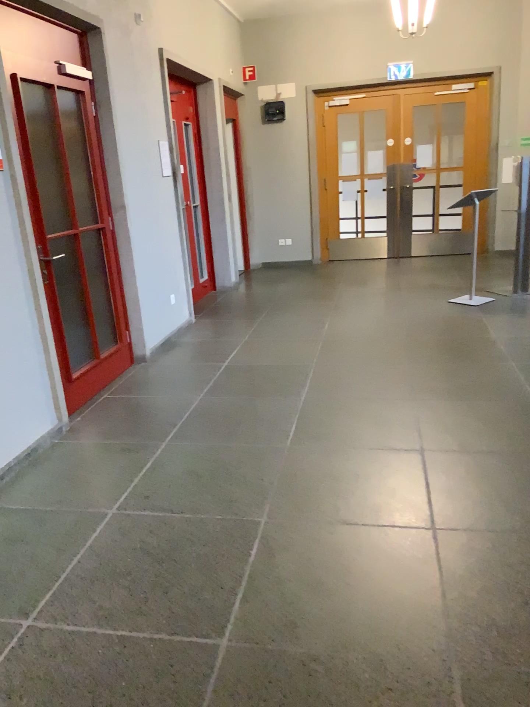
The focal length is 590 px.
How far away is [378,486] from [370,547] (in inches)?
17.8

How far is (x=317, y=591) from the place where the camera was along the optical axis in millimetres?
2027

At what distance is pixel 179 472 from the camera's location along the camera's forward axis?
290cm

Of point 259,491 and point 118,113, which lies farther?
point 118,113

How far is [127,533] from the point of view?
244cm

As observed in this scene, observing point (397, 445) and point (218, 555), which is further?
point (397, 445)

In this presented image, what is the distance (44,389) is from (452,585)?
232cm

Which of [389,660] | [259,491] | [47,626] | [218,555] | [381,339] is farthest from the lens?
[381,339]

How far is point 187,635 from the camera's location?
1870 millimetres

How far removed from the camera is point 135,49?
4.59m

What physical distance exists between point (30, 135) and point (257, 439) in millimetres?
2061

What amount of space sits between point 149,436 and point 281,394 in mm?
922

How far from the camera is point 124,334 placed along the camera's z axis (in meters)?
4.48

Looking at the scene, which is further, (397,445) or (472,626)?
(397,445)

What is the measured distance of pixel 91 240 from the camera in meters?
4.01

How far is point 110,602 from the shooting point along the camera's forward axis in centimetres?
204

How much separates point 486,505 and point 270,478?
96cm

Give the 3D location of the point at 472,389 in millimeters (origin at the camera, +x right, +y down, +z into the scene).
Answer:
(1306, 274, 3674)

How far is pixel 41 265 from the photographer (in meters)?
3.23

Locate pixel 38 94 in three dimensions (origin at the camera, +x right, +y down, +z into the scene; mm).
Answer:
(-1258, -1406, 3273)

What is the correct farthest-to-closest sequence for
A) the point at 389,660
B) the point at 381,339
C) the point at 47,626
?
the point at 381,339 → the point at 47,626 → the point at 389,660

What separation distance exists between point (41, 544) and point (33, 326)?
1.26 m

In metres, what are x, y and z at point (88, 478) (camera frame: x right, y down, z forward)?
(-0.87, 0.65, 2.91)
